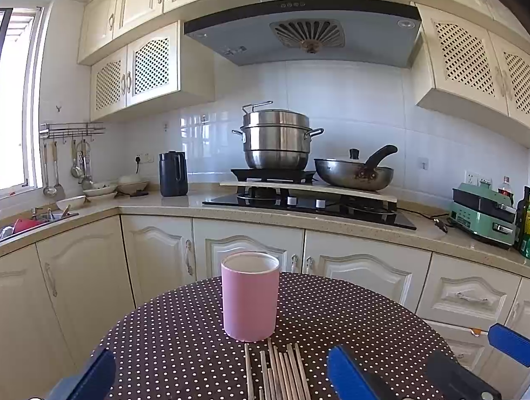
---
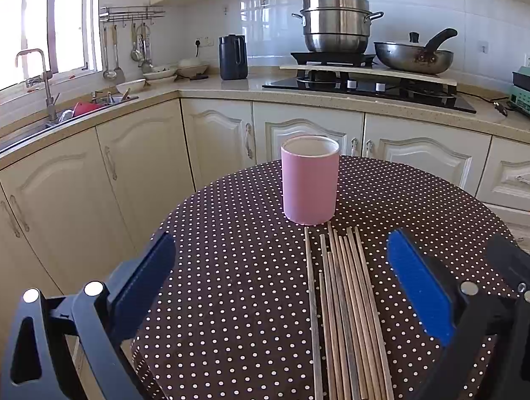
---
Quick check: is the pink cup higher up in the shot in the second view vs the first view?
Yes.
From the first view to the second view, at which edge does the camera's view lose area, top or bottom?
Top.
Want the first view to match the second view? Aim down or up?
Down.
